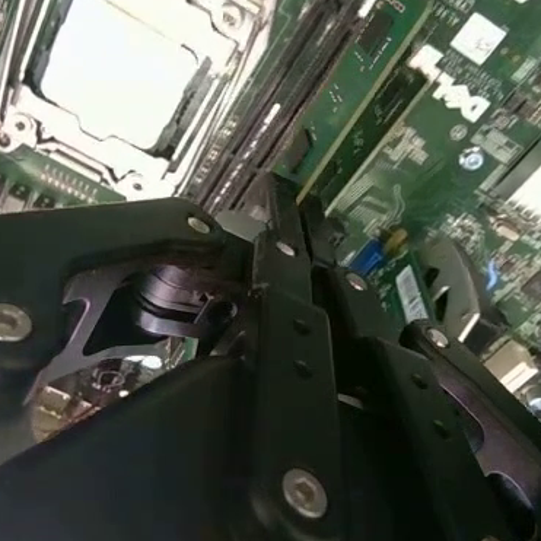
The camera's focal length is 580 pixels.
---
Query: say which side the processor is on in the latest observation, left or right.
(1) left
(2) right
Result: (1) left
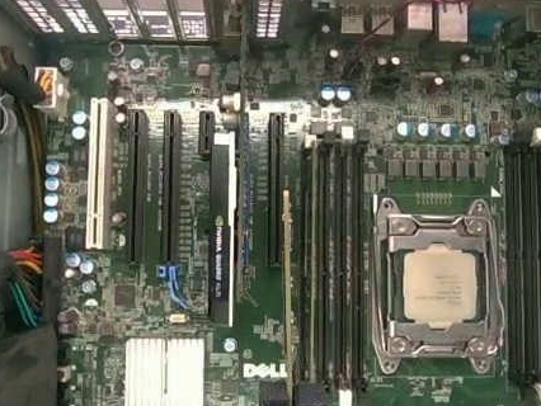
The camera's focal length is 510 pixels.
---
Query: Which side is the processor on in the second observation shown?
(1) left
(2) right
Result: (2) right
